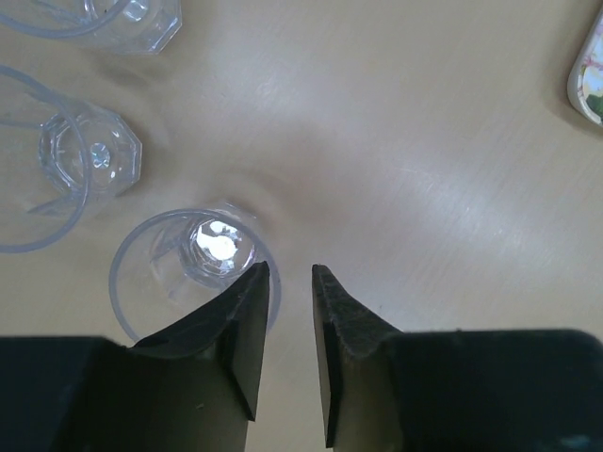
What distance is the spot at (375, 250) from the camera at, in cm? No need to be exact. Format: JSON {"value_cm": 21}
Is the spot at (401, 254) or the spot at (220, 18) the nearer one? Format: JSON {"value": "spot at (220, 18)"}
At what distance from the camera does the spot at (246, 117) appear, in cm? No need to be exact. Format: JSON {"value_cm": 19}
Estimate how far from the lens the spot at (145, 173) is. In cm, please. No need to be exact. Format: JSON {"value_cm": 20}
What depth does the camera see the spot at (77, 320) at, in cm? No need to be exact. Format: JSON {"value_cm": 21}
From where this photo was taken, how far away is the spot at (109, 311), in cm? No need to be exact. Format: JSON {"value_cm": 21}
